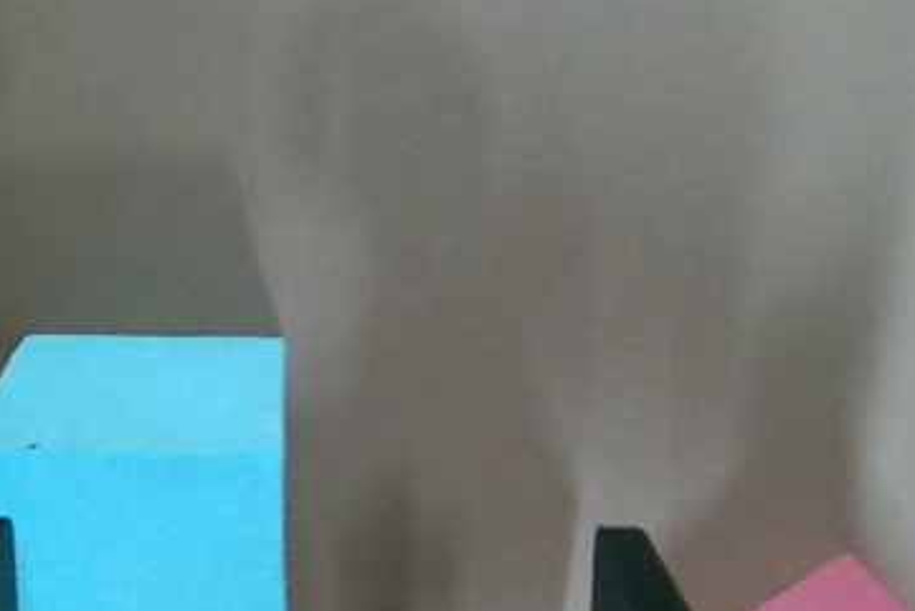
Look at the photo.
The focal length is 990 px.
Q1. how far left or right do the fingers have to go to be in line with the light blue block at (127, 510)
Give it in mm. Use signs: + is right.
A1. -32

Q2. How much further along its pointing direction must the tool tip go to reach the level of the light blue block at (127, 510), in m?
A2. 0.008

